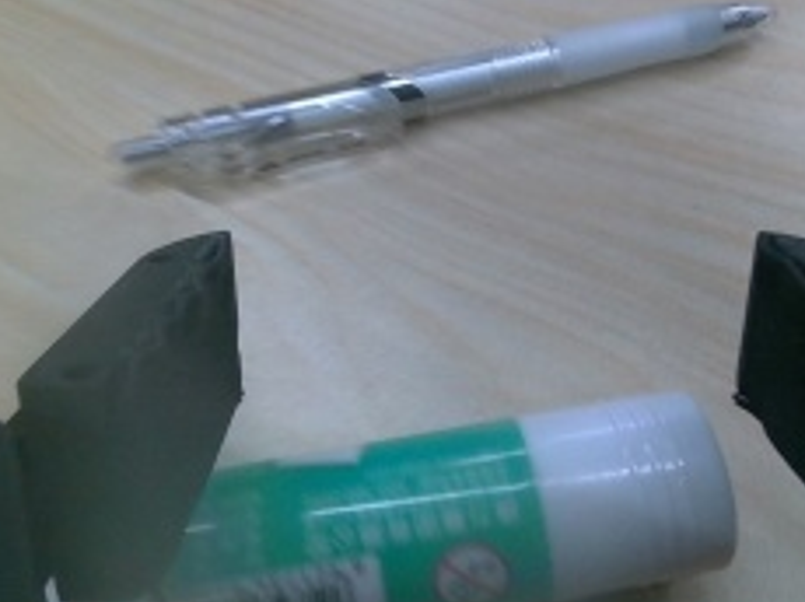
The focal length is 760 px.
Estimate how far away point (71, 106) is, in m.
0.17
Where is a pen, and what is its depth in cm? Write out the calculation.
Position in the image: (232, 141)
Edge pixels: (131, 165), (756, 26)
Apparent size = √((756 - 131)² + (165 - 26)²) = 640 px
Real size ≈ 14.1 cm
Depth = focal length · real size / apparent size = 760 · 14.1 / 640 = 16.7 cm
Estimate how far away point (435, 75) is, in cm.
16.2
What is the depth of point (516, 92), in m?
0.17
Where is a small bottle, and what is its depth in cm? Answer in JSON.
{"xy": [568, 505], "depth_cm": 9.6}
